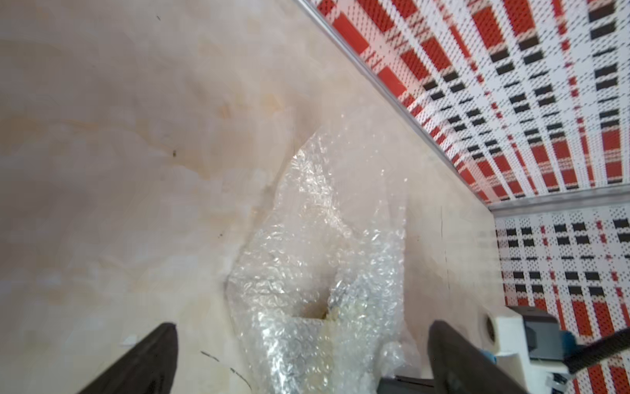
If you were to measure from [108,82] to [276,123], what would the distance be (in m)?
0.129

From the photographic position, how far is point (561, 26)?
0.371m

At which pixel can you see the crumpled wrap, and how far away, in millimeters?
(312, 239), 245 millimeters

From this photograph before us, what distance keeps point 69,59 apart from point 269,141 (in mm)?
138

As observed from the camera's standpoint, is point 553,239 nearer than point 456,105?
No

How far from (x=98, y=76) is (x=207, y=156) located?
7.6 cm

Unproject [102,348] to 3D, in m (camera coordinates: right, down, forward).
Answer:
(-0.107, 0.071, 0.127)

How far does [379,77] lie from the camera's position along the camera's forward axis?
465 millimetres

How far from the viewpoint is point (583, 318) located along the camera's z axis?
665 mm

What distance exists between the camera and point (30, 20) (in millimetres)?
125

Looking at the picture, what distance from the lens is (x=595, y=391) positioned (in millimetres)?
617

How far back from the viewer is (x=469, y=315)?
1.659 feet

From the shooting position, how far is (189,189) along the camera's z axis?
0.171 m

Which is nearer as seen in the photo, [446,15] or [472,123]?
[446,15]

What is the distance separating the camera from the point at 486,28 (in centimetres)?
38.2

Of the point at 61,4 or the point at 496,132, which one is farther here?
the point at 496,132

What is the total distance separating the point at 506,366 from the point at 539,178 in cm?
64.6

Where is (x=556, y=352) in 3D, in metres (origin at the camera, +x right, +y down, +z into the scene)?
(0.183, 0.110, 0.214)
